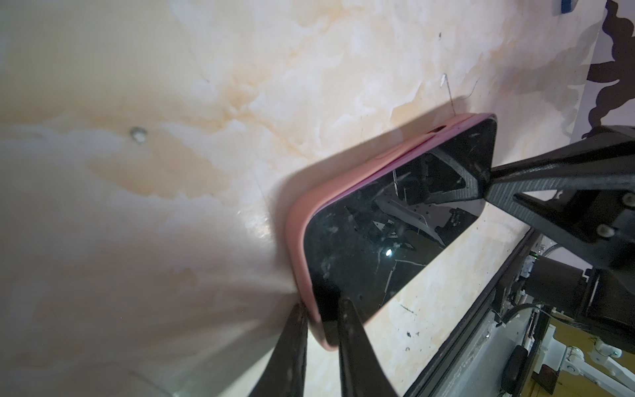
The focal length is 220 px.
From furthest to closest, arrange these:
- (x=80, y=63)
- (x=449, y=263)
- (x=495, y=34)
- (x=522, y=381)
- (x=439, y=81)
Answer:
(x=522, y=381)
(x=449, y=263)
(x=495, y=34)
(x=439, y=81)
(x=80, y=63)

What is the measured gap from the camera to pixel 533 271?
339 mm

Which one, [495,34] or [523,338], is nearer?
[495,34]

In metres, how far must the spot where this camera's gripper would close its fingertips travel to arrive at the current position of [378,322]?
0.07

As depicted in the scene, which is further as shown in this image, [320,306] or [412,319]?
[412,319]

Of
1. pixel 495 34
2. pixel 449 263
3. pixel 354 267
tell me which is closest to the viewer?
pixel 354 267

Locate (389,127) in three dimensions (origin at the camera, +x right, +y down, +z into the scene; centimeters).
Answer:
(3.2, -2.8, 10.7)

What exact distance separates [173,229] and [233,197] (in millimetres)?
18

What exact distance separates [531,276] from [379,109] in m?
0.41

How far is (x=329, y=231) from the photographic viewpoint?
8.1 cm

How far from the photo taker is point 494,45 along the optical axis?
0.512 ft

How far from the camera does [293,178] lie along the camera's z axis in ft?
0.27

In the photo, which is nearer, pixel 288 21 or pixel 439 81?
pixel 288 21

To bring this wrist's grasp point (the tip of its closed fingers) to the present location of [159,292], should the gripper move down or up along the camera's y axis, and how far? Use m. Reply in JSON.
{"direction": "up", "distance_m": 0.023}

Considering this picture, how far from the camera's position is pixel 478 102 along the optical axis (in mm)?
160

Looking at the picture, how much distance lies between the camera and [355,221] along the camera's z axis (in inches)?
3.43

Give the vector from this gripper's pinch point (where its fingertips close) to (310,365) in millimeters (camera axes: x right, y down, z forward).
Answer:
(-5, 30, 15)

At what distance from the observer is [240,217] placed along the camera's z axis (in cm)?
7.2

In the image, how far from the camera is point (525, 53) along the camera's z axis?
0.20 metres

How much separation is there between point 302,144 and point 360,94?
0.109ft

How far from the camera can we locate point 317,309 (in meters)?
0.09

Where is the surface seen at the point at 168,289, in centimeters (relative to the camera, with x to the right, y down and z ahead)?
(-4.4, 2.7, 6.4)

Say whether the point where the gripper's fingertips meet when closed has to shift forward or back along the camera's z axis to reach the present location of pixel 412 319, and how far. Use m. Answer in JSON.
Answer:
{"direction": "forward", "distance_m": 0.076}

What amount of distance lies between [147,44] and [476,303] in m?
0.36

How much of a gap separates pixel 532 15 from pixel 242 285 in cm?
29.2

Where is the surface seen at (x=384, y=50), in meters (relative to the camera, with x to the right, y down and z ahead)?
(0.027, -0.055, 0.095)

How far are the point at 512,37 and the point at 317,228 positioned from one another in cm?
21.4
